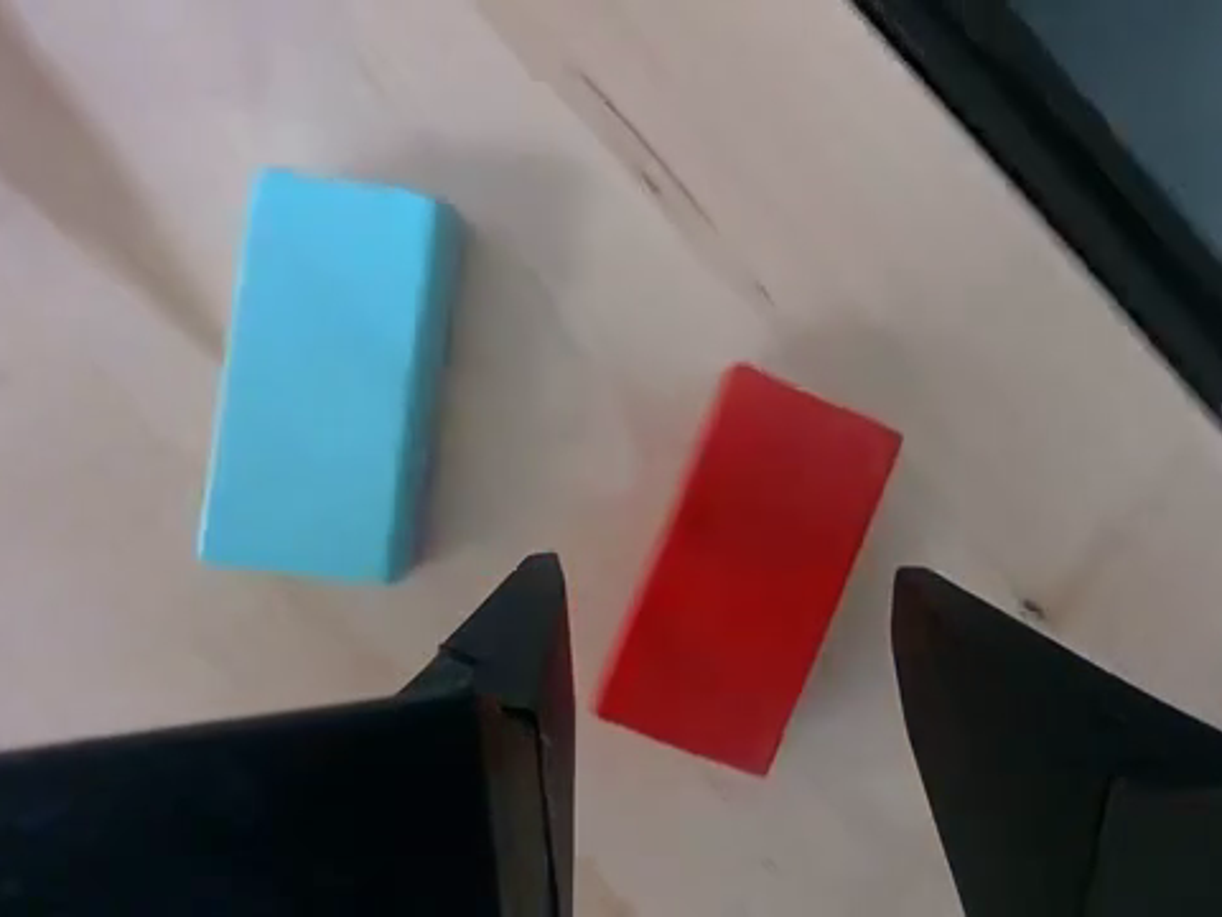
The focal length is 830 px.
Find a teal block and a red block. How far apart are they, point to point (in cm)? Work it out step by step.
Teal block: pixel (350, 258), depth ≈ 12.7 cm
Red block: pixel (798, 457), depth ≈ 12.9 cm
Difference across the image ≈ 7.6 cm
Depth difference = 12.9 − 12.7 = 0.2 cm
Total distance = √(difference across the image² + depth difference²) = √(7.6² + 0.2²) = 7.6 cm
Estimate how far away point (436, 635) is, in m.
0.140
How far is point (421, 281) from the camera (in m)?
0.128
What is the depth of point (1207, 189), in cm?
15.5
